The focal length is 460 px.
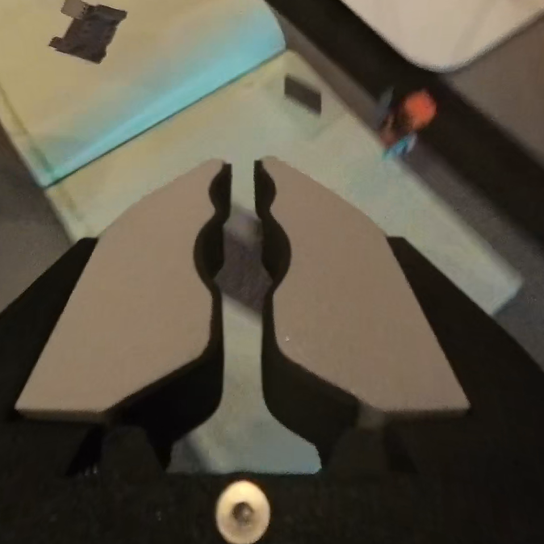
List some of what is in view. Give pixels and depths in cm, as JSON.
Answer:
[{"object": "open instruction booklet", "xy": [111, 61], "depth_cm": 25.3}]

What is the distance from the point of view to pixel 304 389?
7.3cm

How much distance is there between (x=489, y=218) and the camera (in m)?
0.261

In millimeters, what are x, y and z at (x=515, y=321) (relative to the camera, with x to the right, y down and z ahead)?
(121, 21, 246)

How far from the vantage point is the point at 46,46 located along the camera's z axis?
270mm

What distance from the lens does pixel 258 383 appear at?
0.228 metres

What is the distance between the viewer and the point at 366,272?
0.089 m

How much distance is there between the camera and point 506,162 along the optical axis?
0.893 feet

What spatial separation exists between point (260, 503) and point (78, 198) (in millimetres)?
229

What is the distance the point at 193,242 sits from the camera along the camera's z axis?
93mm

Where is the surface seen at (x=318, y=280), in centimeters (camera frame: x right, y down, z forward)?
(0.8, 0.0, 8.7)

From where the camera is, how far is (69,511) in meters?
0.054
